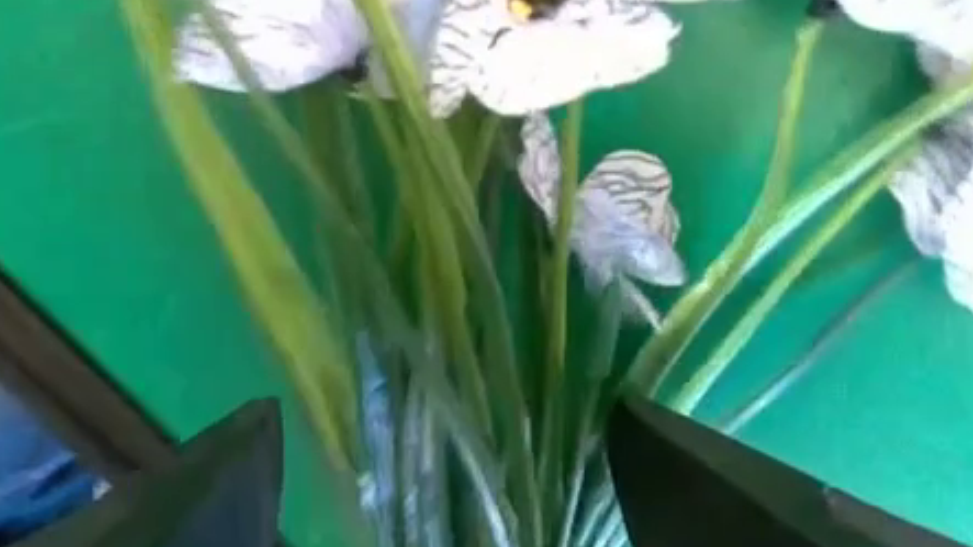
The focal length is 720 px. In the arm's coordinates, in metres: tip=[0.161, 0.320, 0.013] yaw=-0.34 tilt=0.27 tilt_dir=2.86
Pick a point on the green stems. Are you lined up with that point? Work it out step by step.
Green stems: pixel (455, 348)
Where the gripper would land: (463, 407)
Gap right in the picture ≈ -0.002 m
Gap up in the picture ≈ 0.009 m
Picture right, in the arm's axes = (cos(yaw), sin(yaw)) = (cos(-0.34), sin(-0.34)) = (0.943, -0.333)
Picture up, in the arm's axes = (-sin(yaw), cos(yaw)) = (0.333, 0.943)
Move = gap right * picture right + gap up * picture up = -0.002 * (0.943, -0.333) + 0.009 * (0.333, 0.943) = (0.001, 0.009) m
Target = tip + move = (0.161, 0.320) + (0.001, 0.009) = (0.162, 0.329) m
Distance to move = sqrt(0.001^2 + 0.009^2) = 0.009 m
Lined up (within 0.02 m)? 0.009 < 0.02, so yes
